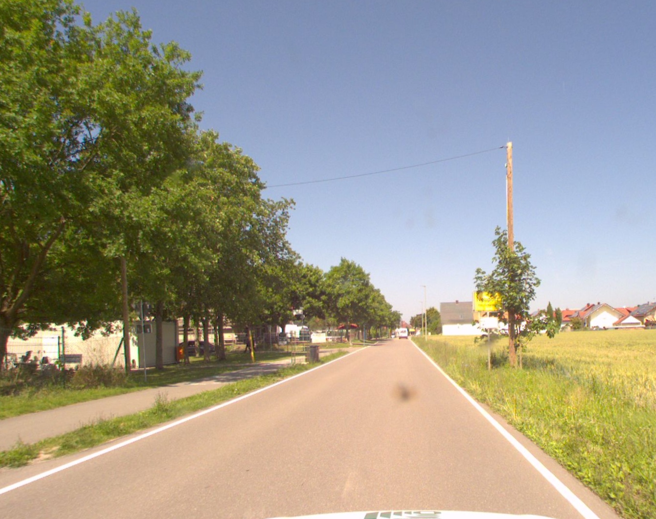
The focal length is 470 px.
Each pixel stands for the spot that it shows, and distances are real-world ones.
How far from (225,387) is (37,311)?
326 inches

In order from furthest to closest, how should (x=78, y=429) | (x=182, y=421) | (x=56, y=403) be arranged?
(x=56, y=403), (x=182, y=421), (x=78, y=429)

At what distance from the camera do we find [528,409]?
7.95m

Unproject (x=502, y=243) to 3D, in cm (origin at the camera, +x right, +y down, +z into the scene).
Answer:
(584, -56, 1536)

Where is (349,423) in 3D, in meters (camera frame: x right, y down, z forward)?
(0.39, 2.76, 7.89)

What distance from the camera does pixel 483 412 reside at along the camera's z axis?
8196mm

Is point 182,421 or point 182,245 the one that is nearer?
point 182,421

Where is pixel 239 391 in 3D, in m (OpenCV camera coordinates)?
(-2.34, 3.58, 13.14)

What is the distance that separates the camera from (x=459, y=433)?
21.6 ft

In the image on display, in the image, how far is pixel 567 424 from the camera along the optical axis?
6.30 meters

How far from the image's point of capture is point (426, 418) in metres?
7.91

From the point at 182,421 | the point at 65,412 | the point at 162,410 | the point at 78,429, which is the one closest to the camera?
the point at 78,429

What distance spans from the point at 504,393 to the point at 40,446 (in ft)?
25.8

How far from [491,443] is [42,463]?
222 inches

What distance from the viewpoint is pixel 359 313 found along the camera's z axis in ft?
193

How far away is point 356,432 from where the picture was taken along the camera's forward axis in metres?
7.03

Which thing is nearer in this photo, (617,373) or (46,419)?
(617,373)

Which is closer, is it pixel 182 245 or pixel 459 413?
pixel 459 413

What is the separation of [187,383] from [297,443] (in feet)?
35.4

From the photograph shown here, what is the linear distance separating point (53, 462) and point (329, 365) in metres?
18.0

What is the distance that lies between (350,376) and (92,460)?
11441mm

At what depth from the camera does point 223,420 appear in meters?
8.66

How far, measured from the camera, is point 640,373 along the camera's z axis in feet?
26.9
